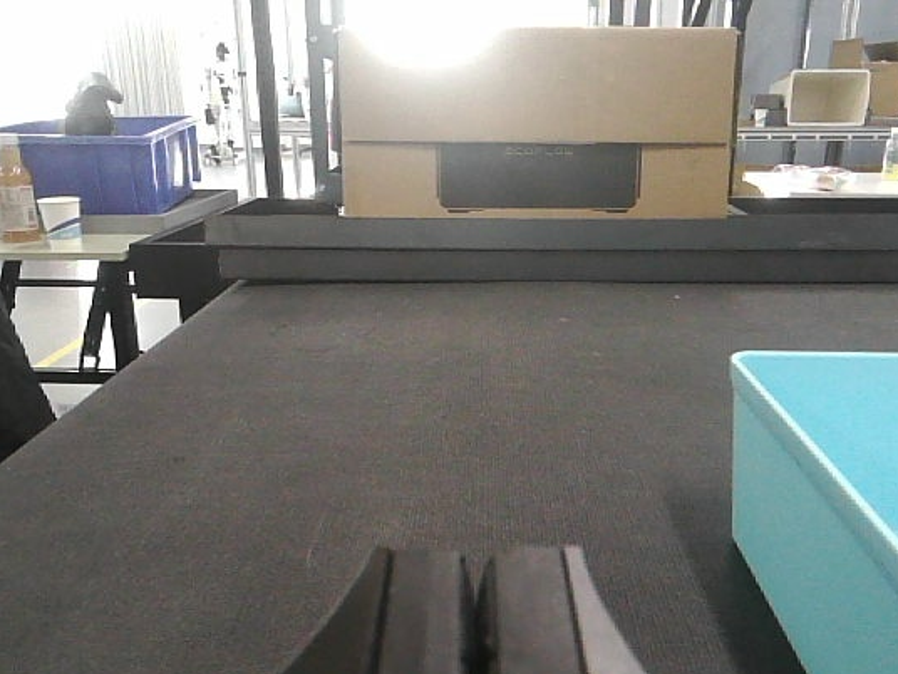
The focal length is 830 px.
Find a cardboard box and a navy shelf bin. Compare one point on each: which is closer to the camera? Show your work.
Cardboard box: pixel (540, 126), depth ≈ 97.5 cm
Navy shelf bin: pixel (84, 168), depth ≈ 154.7 cm
Depths: 97.5 < 154.7
Closer to the camera: cardboard box
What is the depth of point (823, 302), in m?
0.91
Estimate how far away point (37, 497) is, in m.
0.51
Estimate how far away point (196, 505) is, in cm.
49.9
